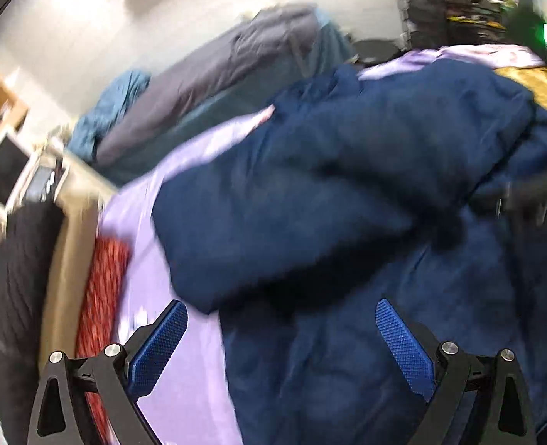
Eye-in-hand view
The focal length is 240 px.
I'd like to know the distance between the jacket at (360, 211) and the red patterned cloth at (101, 304). (in m) Answer in a sentence.
=> The straight-line distance between the jacket at (360, 211) and the red patterned cloth at (101, 304) is 0.506 m.
nearer the camera? the red patterned cloth at (101, 304) or the jacket at (360, 211)
Answer in a sentence.
=> Comparing how far the red patterned cloth at (101, 304) and the jacket at (360, 211) are from the camera, the nearer is the jacket.
How far is the lilac sheet at (190, 393) from me, looking through this camera, in m? Answer in a sentence.
=> Relative to the camera, the lilac sheet at (190, 393) sits at a depth of 0.255 m.
How far off is the spot at (262, 381) from whoever took this picture, in m? Answer in a sentence.
=> The estimated depth of the spot at (262, 381) from the camera is 0.206 m.
